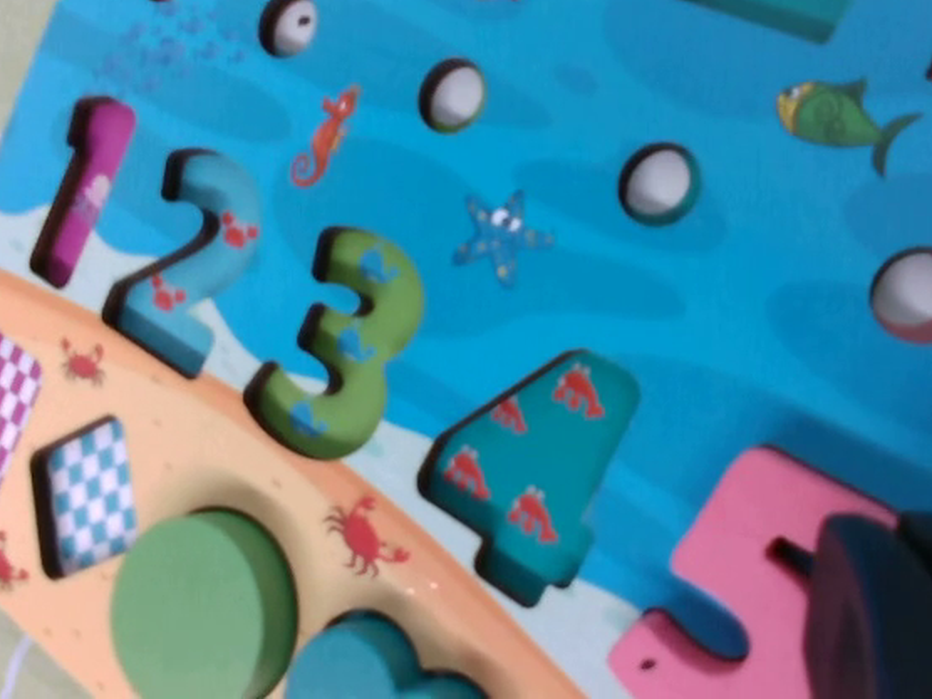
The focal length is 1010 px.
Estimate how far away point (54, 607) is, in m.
0.198
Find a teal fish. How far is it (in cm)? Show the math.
Location: (822, 113)
Opposite edges: (789, 89), (895, 138)
Apparent span = √((895 − 789)² + (138 − 89)²) = 117 px
Real span ≈ 1.6 cm
Depth = focal length × real span / apparent span = 1010 × 1.6 / 117 = 13.8 cm
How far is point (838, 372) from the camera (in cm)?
13.7
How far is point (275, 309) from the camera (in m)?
0.180
